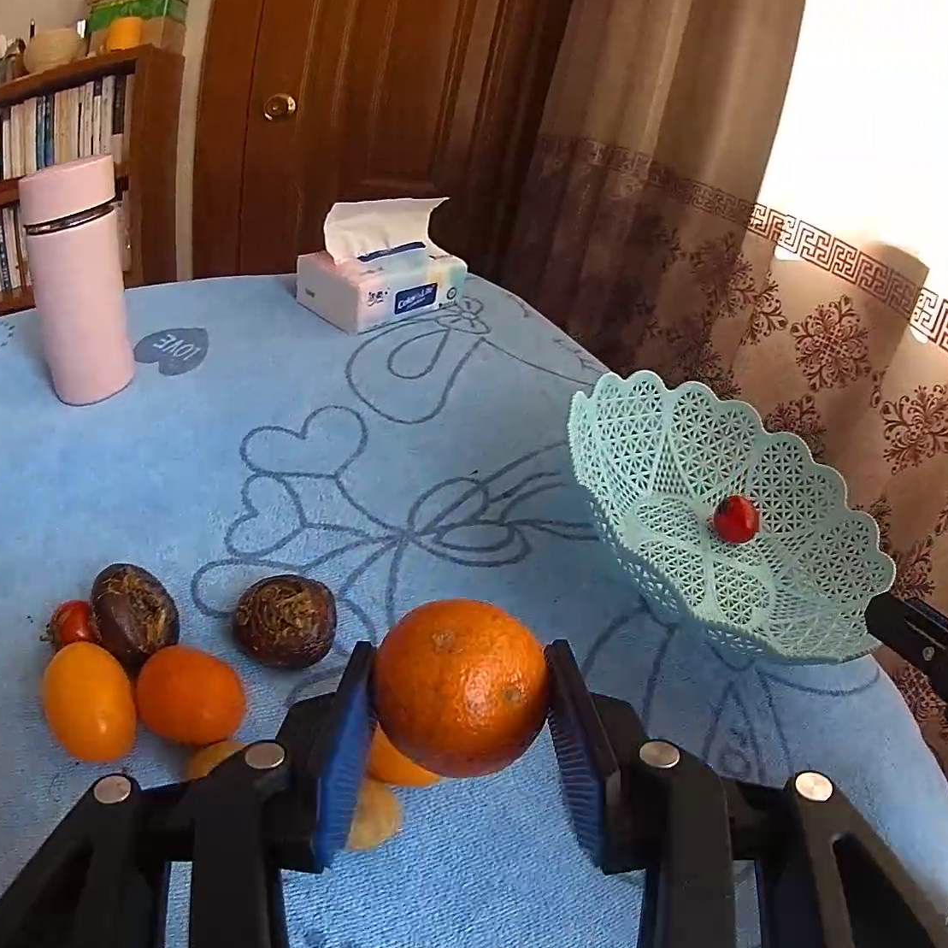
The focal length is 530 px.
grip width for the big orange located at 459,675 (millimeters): 34
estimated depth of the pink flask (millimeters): 188
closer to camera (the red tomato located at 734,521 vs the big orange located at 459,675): big orange
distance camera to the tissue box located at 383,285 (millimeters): 379
